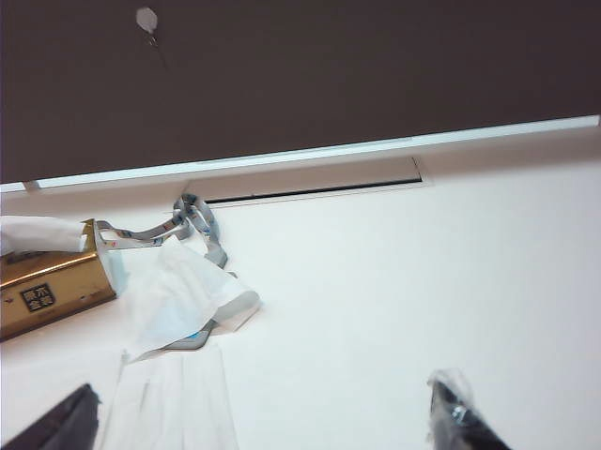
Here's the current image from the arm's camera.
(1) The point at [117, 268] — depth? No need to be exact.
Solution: 52 cm.
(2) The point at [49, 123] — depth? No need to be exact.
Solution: 72 cm.
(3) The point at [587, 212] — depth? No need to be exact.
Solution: 49 cm.
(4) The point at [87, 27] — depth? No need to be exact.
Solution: 64 cm.
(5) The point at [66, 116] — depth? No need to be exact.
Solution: 71 cm.
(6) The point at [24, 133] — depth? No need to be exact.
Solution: 73 cm.
